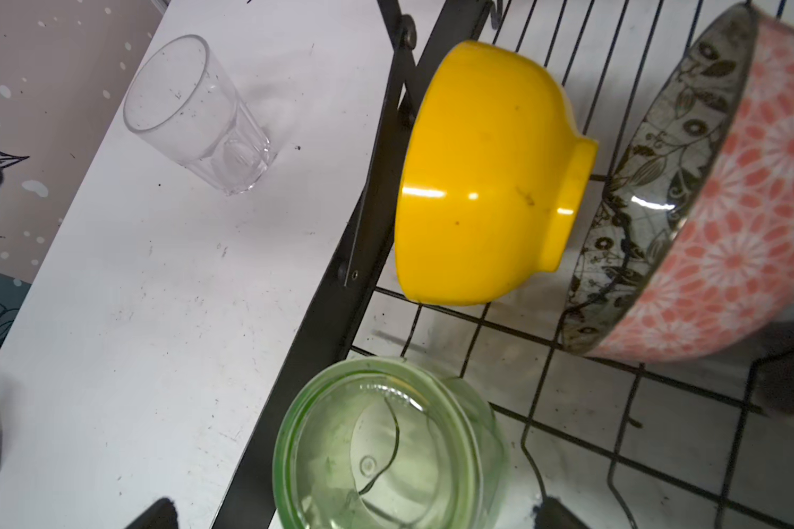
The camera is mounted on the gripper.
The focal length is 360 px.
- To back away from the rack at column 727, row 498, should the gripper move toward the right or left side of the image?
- Left.
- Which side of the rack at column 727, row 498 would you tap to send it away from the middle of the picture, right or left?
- Left.
